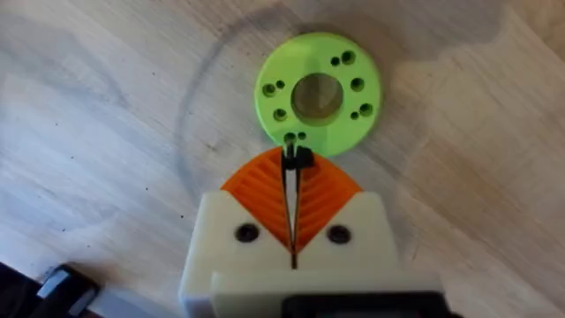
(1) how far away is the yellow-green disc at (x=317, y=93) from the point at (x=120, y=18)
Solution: 15.4 cm
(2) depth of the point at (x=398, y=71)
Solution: 23.9 cm
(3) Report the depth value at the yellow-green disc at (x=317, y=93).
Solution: 24.3 cm
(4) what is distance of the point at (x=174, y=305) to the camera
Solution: 32.1 cm
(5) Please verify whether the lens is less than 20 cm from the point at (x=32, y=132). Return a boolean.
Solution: false
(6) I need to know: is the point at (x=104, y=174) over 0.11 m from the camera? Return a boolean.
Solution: true
